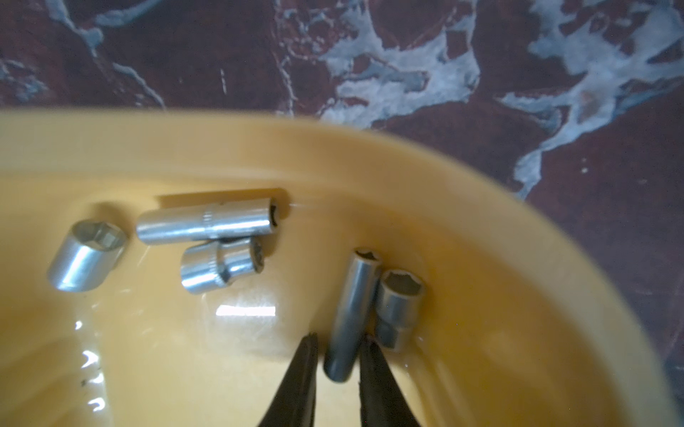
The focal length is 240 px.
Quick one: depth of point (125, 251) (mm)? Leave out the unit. 94
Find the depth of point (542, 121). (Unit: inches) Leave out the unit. 3.3
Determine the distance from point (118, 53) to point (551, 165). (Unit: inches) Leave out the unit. 6.2
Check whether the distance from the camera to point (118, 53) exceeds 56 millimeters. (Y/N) Y
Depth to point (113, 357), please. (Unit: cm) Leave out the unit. 10.3
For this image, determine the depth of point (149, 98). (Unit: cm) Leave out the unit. 8.6
